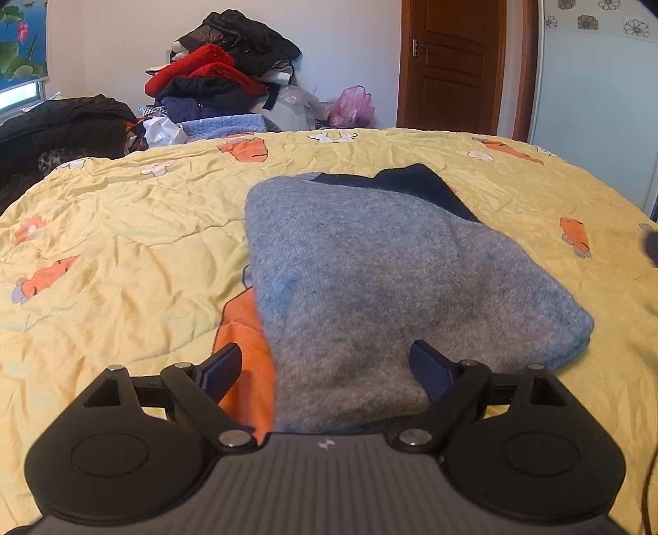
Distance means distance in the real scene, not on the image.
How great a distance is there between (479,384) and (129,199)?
422mm

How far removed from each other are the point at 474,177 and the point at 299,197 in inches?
12.58

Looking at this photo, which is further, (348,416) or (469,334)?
(469,334)

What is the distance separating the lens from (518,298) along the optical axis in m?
0.16

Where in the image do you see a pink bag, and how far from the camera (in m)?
(354,105), 1.828 m

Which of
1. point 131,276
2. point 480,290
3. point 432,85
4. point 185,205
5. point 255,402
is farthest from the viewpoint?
point 432,85

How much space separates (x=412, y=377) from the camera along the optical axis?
123 millimetres

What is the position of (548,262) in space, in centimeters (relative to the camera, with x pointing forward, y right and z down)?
(24.0, 21.3, -1.0)

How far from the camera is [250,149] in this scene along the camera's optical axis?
510 mm

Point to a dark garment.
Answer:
(66, 119)

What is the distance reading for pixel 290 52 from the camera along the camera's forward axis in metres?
1.77

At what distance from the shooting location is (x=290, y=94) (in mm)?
1652

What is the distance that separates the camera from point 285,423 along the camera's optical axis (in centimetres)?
10.7

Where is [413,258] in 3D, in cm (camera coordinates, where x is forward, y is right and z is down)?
(17.6, 5.1, -0.9)

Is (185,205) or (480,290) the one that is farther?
(185,205)

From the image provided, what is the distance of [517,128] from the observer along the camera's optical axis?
116.9 cm

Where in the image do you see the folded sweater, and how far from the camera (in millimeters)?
(391, 280), 161 millimeters

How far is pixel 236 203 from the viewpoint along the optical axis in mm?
328

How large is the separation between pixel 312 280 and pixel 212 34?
6.352 ft

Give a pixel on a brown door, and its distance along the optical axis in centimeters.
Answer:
(452, 62), 185.2 centimeters

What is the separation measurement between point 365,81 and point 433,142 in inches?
72.58
